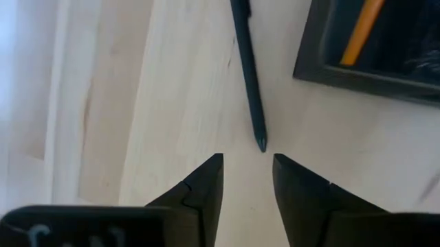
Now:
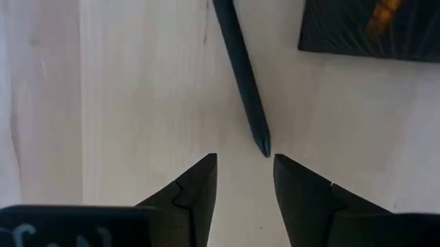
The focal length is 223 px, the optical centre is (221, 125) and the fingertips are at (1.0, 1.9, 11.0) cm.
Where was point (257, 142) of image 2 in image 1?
[257, 140]
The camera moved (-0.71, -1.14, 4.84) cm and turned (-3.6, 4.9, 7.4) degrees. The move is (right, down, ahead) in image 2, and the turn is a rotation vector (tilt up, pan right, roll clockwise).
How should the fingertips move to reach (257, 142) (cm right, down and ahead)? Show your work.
Match in image 1: (257, 140)
Lens distortion: small
Corrected for the turn = (257, 140) rotated by (3.6, -4.9, -7.4) degrees = (238, 122)
Parallax in y = 122 − 142 = -20 px
Pixels from centre = 122 − 125 = -3 px
Depth = (focal length × move down − pixels from centre × move ahead) ÷ parallax = (223 × (-1.14) − (-3) × 4.84) ÷ (-20) = (-254.22 − (-14.52)) ÷ (-20) = -239.7 ÷ (-20) = 12.0 cm
Right of the camera = (x − centre x) × depth ÷ focal length = (257 − 221) × 12.0 ÷ 223 = 1.9 cm
Down from the camera = (y − centre y) × depth ÷ focal length = (142 − 125) × 12.0 ÷ 223 = 0.9 cm
From the fingertips = (right, down, depth) − fingertips = (1.9, 0.9, 12.0) − (1.0, 1.9, 11.0) = (0.9, -1.0, 1.0) cm
Would closing now pinch that exact spot? maybe
